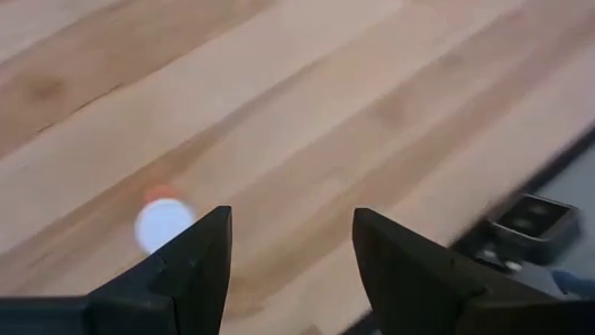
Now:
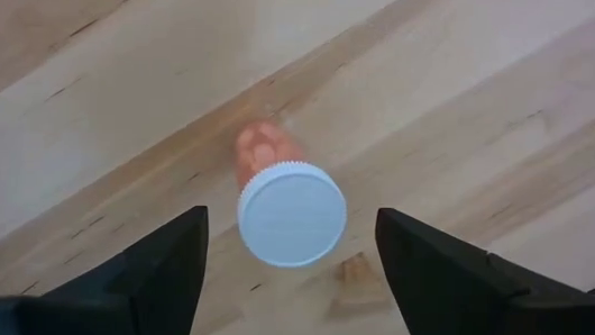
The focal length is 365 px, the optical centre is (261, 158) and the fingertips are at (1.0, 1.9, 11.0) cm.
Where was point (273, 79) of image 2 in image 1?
[171, 153]
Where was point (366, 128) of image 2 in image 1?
[228, 183]
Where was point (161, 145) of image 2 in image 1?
[91, 201]
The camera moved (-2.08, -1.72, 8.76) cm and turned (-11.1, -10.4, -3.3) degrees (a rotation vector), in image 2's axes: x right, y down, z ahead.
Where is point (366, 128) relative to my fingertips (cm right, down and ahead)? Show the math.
Match in image 1: (228, 183)
Lens distortion: small
With the camera's turn undone = (228, 183) rotated by (11.1, 10.4, 3.3) degrees = (295, 112)
Shift in x = 295 - 366 = -71 px
Pixels from centre = 295 - 261 = 34 px
Depth = (focal length · move right - pixels from centre · move ahead) / shift = (365 · (-2.08) - 34 · 8.76) / (-71) = (-759.2 - 297.84) / (-71) = -1057.04 / (-71) = 14.9 cm
Right of the camera = (x - centre x) · depth / focal length = (366 - 261) · 14.9 / 365 = 4.3 cm
Down from the camera = (y - centre y) · depth / focal length = (128 - 158) · 14.9 / 365 = -1.2 cm
From the fingertips = (right, down, depth) - fingertips = (4.3, -1.2, 14.9) - (1.0, 1.9, 11.0) = (3.3, -3.1, 3.9) cm
Would closing now pinch that exact spot? no
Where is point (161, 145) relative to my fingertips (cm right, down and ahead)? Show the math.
Match in image 1: (91, 201)
Lens distortion: small
With the camera's turn undone = (91, 201) rotated by (11.1, 10.4, 3.3) degrees = (166, 122)
Shift in y = 122 - 145 = -23 px
Pixels from centre = 122 - 158 = -36 px
Depth = (focal length · move down - pixels from centre · move ahead) / shift = (365 · (-1.72) - (-36) · 8.76) / (-23) = (-627.8 - (-315.36)) / (-23) = -312.44 / (-23) = 13.6 cm
Right of the camera = (x - centre x) · depth / focal length = (161 - 261) · 13.6 / 365 = -3.7 cm
Down from the camera = (y - centre y) · depth / focal length = (145 - 158) · 13.6 / 365 = -0.5 cm
From the fingertips = (right, down, depth) - fingertips = (-3.7, -0.5, 13.6) - (1.0, 1.9, 11.0) = (-4.7, -2.4, 2.6) cm
Would closing now pinch that exact spot? no
